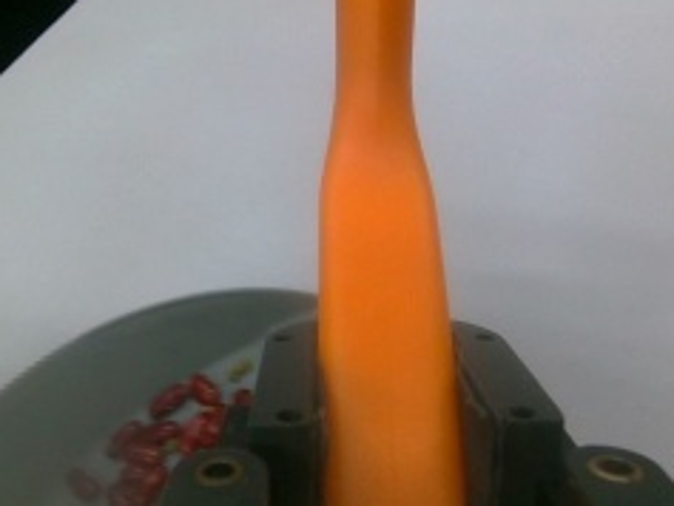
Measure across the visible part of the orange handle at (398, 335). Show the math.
Real size ≈ 2.1 cm
Opposite edges: (319, 335), (450, 335)
Apparent size = 450 - 319 = 131 px
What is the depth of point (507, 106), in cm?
26.5
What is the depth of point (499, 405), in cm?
7.8
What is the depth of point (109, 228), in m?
0.30
